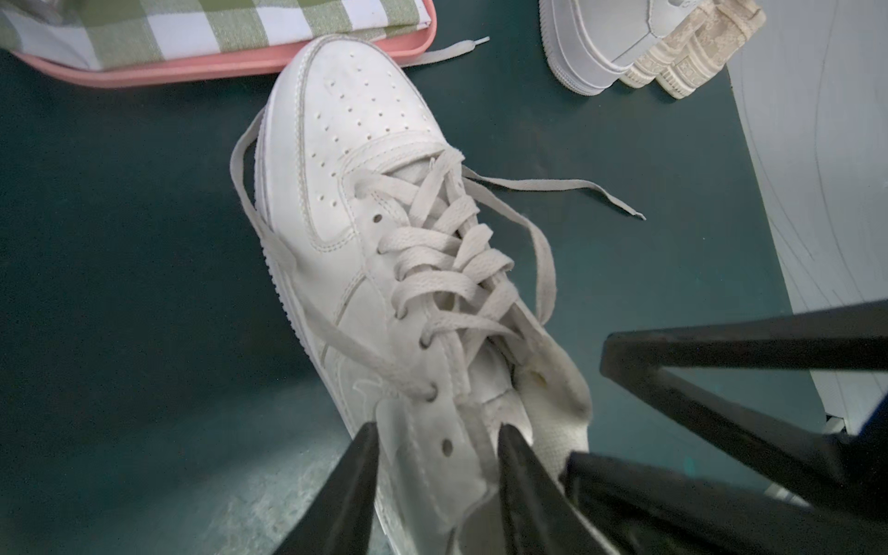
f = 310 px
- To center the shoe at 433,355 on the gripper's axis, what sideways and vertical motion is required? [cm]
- left 0.3 centimetres; up 2.4 centimetres
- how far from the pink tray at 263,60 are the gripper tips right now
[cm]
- approx. 19.2 centimetres
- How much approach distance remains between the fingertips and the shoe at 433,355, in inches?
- approx. 0.5 inches
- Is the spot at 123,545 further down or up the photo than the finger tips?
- down
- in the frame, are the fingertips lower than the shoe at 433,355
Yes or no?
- yes
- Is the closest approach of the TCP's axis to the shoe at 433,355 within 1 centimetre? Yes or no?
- no
